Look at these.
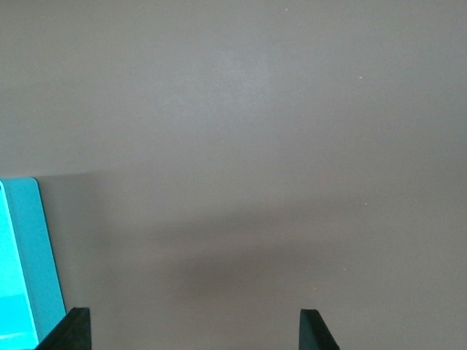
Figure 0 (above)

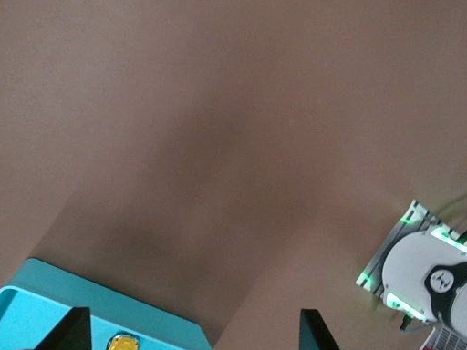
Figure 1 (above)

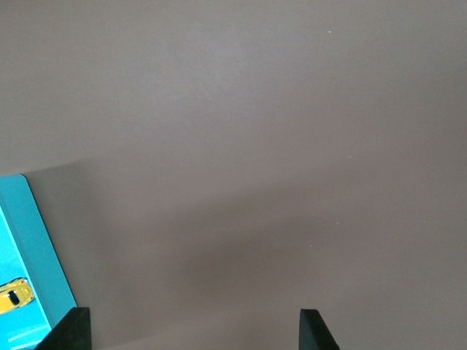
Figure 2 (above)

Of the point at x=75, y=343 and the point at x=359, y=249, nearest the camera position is the point at x=75, y=343.
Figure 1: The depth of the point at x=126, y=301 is 52 centimeters.
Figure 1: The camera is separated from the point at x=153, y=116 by 50 centimeters.
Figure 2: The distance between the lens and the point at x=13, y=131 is 56 centimeters.
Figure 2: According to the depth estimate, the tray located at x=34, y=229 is 55 centimeters from the camera.
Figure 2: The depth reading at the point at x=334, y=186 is 59 centimeters.
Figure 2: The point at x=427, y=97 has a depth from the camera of 57 centimeters.
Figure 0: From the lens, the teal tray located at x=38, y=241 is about 53 centimeters away.
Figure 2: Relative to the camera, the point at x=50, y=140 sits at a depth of 57 centimeters.
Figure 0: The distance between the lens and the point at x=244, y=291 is 58 centimeters.
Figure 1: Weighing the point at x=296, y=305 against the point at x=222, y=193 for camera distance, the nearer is the point at x=222, y=193.
